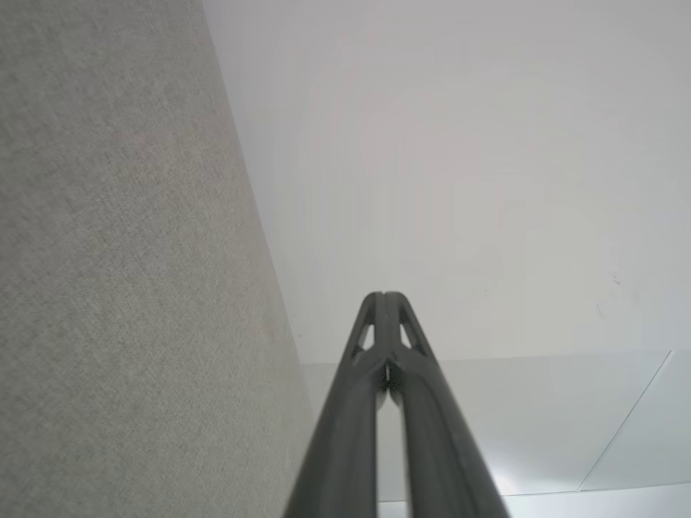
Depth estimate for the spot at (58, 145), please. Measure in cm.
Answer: Looks like 16.4 centimeters.
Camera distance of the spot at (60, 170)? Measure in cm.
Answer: It's about 16.5 centimeters away.
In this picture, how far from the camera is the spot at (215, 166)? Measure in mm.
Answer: 312 millimeters, roughly.
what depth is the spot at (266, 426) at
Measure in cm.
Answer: It's 39.5 centimeters away.
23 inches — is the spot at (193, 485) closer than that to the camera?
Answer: Yes
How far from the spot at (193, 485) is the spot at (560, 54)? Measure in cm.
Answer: Roughly 58.4 centimeters.
